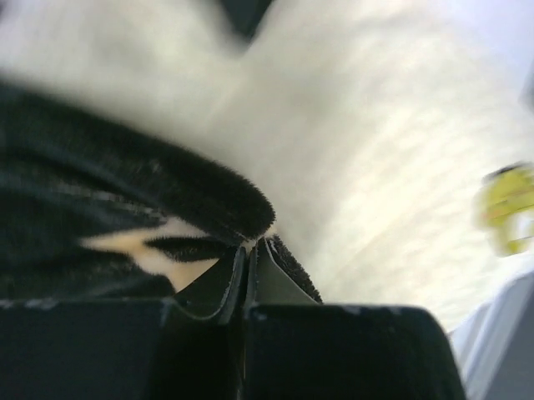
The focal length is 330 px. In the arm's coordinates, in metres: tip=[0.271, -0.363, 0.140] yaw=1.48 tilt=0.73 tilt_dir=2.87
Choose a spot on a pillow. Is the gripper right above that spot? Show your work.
Pillow: pixel (370, 122)
Where the gripper would land: (245, 221)
Error right in the picture ≈ 0.073 m
Error up in the picture ≈ 0.057 m
Picture right, in the arm's axes = (cos(yaw), sin(yaw)) = (cos(1.48), sin(1.48)) = (0.091, 0.996)
Picture up, in the arm's axes = (-sin(yaw), cos(yaw)) = (-0.996, 0.091)
Move = error right * picture right + error up * picture up = 0.073 * (0.091, 0.996) + 0.057 * (-0.996, 0.091) = (-0.050, 0.078) m
Goal = tip + move = (0.271, -0.363) + (-0.050, 0.078) = (0.221, -0.285) m
Length of the move = sqrt((-0.050)^2 + 0.078^2) = 0.093 m
Lined up (within 0.02 m)? 0.093 >= 0.02, so no
